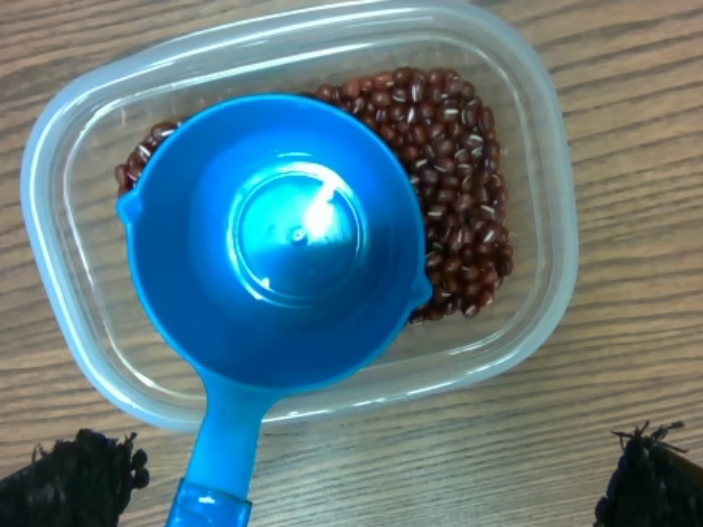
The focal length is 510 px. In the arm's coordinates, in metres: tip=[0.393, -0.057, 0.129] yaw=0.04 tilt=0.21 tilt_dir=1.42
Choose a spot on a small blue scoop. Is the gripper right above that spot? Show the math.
Small blue scoop: at (271, 215)
Where the gripper would land: (368, 352)
Gap right in the image ≈ -0.035 m
Gap up in the image ≈ 0.036 m
Image right, in the arm's axes = (cos(yaw), sin(yaw)) = (cos(0.04), sin(0.04)) = (0.999, 0.040)
Image up, in the arm's axes = (-sin(yaw), cos(yaw)) = (-0.040, 0.999)
Move = gap right × image right + gap up × image up = -0.035 × (0.999, 0.040) + 0.036 × (-0.040, 0.999) = (-0.036, 0.035) m
New position = tip + move = (0.393, -0.057) + (-0.036, 0.035) = (0.357, -0.022) m
Length of the move = √((-0.036)² + 0.035²) = 0.050 m
Lined up (within 0.02 m)? 0.050 ≥ 0.02, so no
